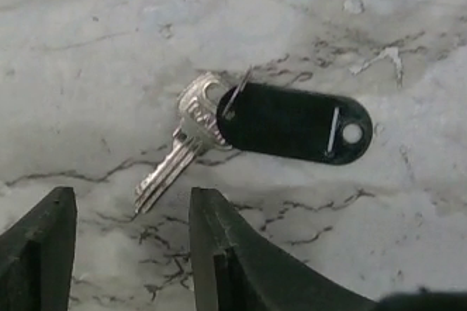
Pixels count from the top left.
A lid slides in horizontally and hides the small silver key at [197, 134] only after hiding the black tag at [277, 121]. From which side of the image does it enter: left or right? right
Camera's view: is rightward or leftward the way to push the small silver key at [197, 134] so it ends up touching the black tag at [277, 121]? rightward
